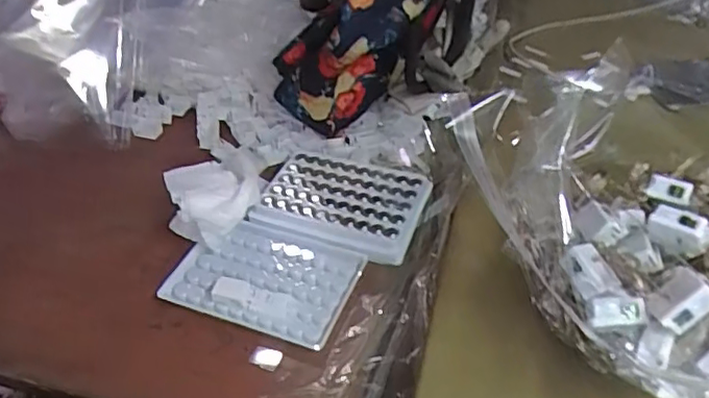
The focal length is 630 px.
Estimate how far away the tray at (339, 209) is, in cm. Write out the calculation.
Endpoints: (274, 176), (418, 224)
Actual size: about 12.4 cm
Apparent size = sqrt((418 - 274)^2 + (224 - 176)^2) = 152 px
Depth = focal length * actual size / apparent size = 630 * 12.4 / 152 = 51.4 cm
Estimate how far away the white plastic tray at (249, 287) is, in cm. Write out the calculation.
Endpoints: (187, 252), (345, 304)
Actual size: about 12.3 cm
Apparent size = sqrt((345 - 187)^2 + (304 - 252)^2) = 166 px
Depth = focal length * actual size / apparent size = 630 * 12.3 / 166 = 46.7 cm
